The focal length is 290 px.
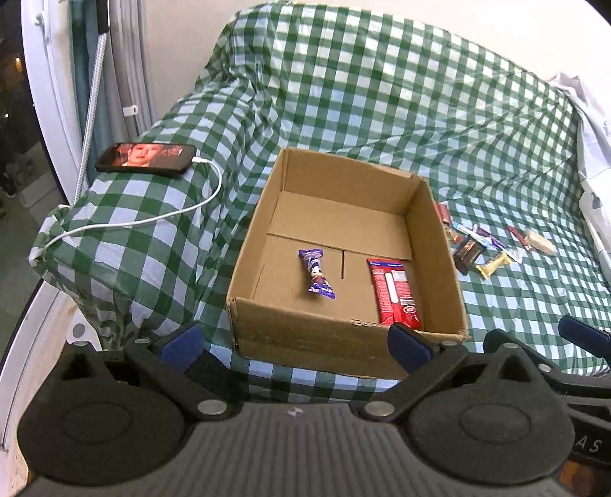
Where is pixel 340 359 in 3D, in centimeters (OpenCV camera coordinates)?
(5.3, 12.7, 33.0)

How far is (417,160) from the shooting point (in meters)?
0.670

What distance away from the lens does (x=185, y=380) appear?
0.069 m

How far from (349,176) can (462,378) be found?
476 mm

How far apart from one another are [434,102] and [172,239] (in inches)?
28.55

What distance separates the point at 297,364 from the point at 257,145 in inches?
20.53

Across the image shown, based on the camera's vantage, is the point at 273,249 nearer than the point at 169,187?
No

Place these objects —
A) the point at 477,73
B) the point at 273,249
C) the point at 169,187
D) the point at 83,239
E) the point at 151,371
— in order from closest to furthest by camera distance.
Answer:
the point at 151,371 < the point at 83,239 < the point at 169,187 < the point at 273,249 < the point at 477,73

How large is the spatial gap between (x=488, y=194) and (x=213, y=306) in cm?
78.3

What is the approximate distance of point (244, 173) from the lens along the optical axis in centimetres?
61.8

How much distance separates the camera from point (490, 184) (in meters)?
0.676

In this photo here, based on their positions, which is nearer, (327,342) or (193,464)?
(193,464)

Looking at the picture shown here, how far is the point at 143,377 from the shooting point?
7.3cm

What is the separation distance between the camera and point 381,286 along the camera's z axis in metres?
0.419

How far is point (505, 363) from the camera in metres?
0.073

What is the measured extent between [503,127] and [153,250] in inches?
36.00

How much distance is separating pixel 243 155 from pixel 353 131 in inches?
12.20

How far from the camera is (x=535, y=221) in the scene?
2.169ft

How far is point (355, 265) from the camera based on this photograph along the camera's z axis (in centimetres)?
45.5

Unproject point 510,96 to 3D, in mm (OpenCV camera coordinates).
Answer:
(639, -475, 570)

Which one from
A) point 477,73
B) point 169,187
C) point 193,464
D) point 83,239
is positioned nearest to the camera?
point 193,464

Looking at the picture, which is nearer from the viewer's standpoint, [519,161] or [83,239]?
[83,239]

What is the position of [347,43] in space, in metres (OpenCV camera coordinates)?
(0.130, -0.544, 0.575)
